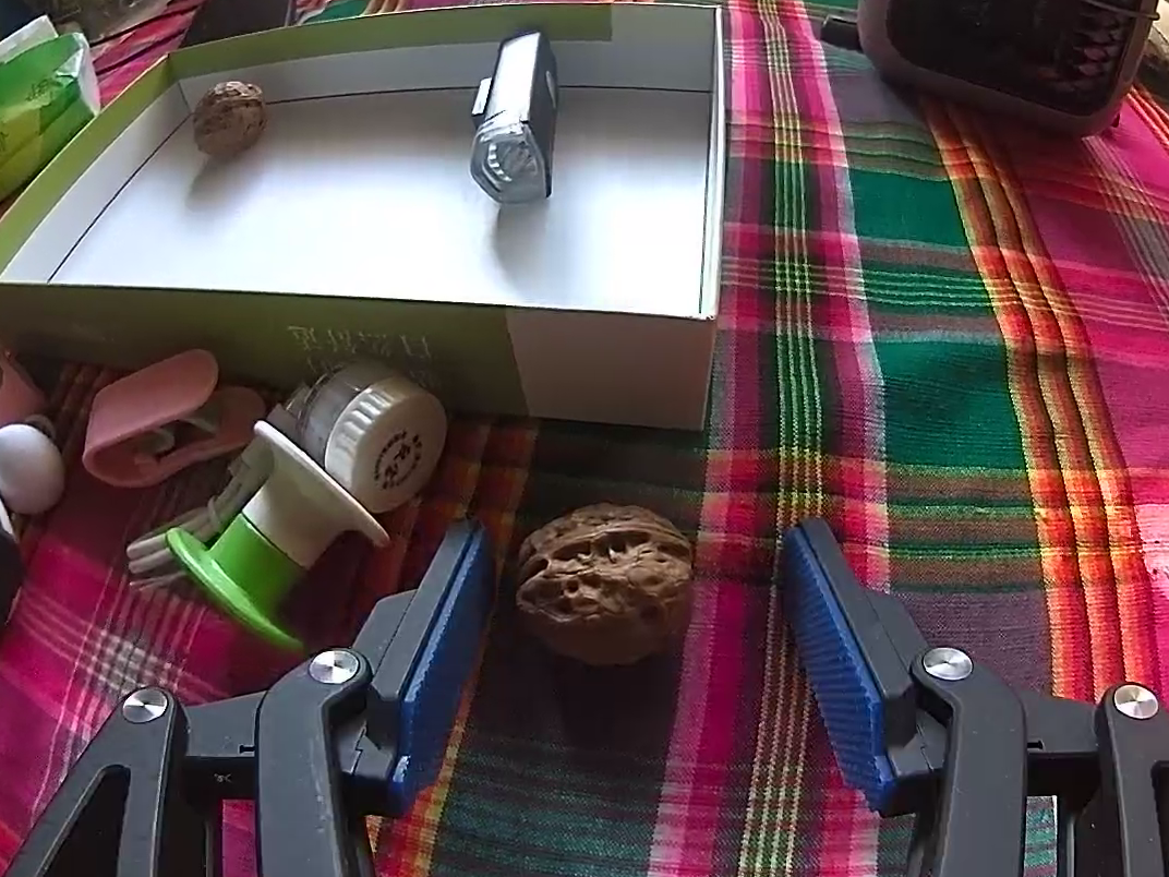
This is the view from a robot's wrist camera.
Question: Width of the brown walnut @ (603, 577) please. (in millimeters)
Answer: I'd say 28 millimeters.

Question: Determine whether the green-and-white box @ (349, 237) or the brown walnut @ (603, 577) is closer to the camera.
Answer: The brown walnut is closer.

